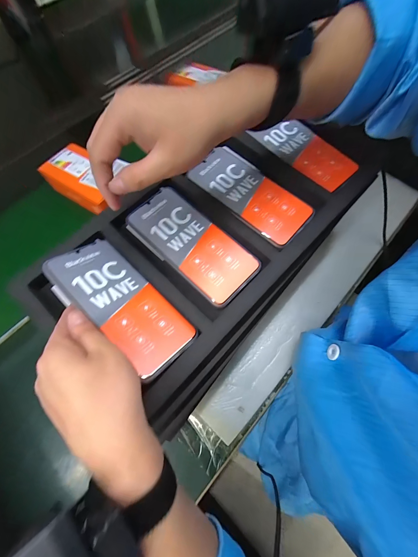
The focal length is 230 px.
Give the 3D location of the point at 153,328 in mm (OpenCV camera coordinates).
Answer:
(-58, 53, 242)

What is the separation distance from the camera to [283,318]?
1.336 ft

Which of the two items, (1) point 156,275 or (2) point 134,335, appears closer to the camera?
(2) point 134,335

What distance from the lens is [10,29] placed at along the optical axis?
1060mm

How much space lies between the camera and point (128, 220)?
310 millimetres

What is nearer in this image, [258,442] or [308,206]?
[308,206]

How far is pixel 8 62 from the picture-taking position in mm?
1244

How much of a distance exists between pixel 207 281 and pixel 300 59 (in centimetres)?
20.9

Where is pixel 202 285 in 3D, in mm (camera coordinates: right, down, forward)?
(-7, 9, 277)

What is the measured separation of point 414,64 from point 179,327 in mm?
318

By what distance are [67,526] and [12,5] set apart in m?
1.627

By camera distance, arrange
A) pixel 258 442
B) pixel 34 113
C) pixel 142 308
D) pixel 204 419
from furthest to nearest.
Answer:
pixel 34 113 > pixel 258 442 > pixel 204 419 > pixel 142 308

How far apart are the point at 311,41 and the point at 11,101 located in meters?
1.938

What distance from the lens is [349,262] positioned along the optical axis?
1.463 ft

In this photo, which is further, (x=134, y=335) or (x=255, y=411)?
(x=255, y=411)

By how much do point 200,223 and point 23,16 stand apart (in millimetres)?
1404

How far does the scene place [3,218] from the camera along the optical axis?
630 mm

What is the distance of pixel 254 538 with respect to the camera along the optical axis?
30.53 inches

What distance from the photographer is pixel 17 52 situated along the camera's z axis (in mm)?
1206

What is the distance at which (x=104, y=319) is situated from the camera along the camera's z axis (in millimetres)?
235

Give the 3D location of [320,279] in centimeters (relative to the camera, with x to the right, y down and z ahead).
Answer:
(20.5, 0.3, 43.2)

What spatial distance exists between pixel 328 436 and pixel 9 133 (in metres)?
2.199

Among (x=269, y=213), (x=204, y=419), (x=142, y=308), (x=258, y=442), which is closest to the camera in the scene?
(x=142, y=308)
